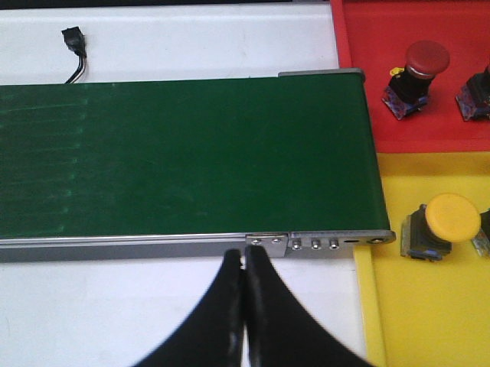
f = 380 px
Are the fingers to the left of the yellow tray seen at 426,309?
A: No
B: Yes
B
Given the yellow-capped button seen at 453,218, is the red button seen at 427,56 down or up from it in the picture?
A: down
B: up
B
Right or left — which way should the gripper go to line up with the red tray seen at 375,30?
A: right
B: left
A
Judging by the picture, is the gripper right of the red button seen at 427,56 or left of it?
A: right
B: left
B
Considering only horizontal position, should the yellow-capped button seen at 453,218 be moved right or left to be centred in the frame?
A: left
B: right
A
